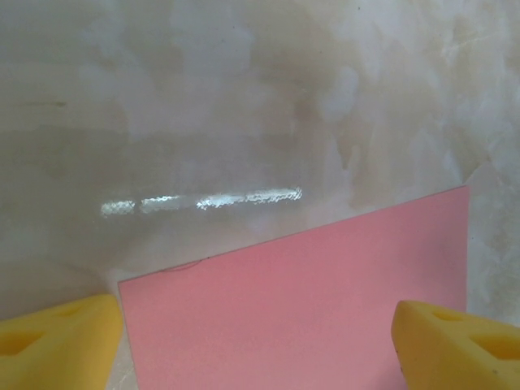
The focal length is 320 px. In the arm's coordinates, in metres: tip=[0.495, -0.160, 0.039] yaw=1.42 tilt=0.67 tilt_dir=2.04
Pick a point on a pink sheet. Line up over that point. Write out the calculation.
Pink sheet: at (325, 301)
Spot straight below the gripper: (225, 291)
Gap right in the image ≈ 0.047 m
Gap up in the image ≈ -0.014 m
Image right, in the arm's axes = (cos(yaw), sin(yaw)) = (cos(1.42), sin(1.42)) = (0.150, 0.989)
Image up, in the arm's axes = (-sin(yaw), cos(yaw)) = (-0.989, 0.150)
Move = gap right × image right + gap up × image up = 0.047 × (0.150, 0.989) + (-0.014) × (-0.989, 0.150) = (0.021, 0.044) m
New position = tip + move = (0.495, -0.160) + (0.021, 0.044) = (0.516, -0.116) m
Length of the move = √(0.021² + 0.044²) = 0.049 m
Lined up already (within 0.02 m)? 0.049 ≥ 0.02, so no
